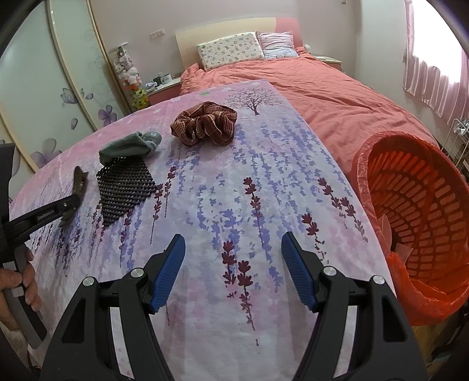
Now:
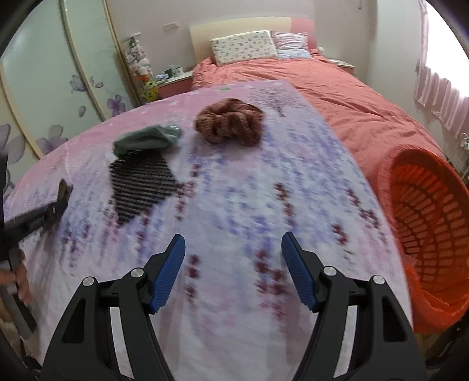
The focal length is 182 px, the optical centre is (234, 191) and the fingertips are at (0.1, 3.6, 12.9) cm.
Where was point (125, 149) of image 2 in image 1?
[110, 157]
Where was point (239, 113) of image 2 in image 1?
[211, 115]
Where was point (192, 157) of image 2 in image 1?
[170, 160]
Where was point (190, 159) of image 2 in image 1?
[168, 162]
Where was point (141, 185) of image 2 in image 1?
[125, 189]
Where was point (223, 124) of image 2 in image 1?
[197, 127]
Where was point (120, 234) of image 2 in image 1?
[106, 235]
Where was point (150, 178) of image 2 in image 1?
[133, 182]
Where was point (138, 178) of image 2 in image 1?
[122, 183]
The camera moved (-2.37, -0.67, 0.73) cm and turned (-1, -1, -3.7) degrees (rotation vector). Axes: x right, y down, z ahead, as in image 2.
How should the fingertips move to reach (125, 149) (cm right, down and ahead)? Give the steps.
Match in image 1: (110, 157)
Lens distortion: too large to triangulate
Depth by eye ≈ 19.7 cm
Right of the camera ≈ -13.9 cm
Down from the camera ≈ -5.3 cm
From the fingertips = (right, down, depth) - fingertips = (-13.9, -5.3, 19.7) - (0.1, 3.6, 12.9) = (-14.0, -8.9, 6.8) cm
If I closed now, would that point be between the fingertips? no
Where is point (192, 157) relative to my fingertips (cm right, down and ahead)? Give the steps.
Match in image 1: (170, 160)
Lens distortion: too large to triangulate
Depth by eye ≈ 20.1 cm
Right of the camera ≈ -4.8 cm
Down from the camera ≈ -3.9 cm
From the fingertips = (right, down, depth) - fingertips = (-4.8, -3.9, 20.1) - (0.1, 3.6, 12.9) = (-4.9, -7.5, 7.2) cm
If I closed now, would that point be between the fingertips? no
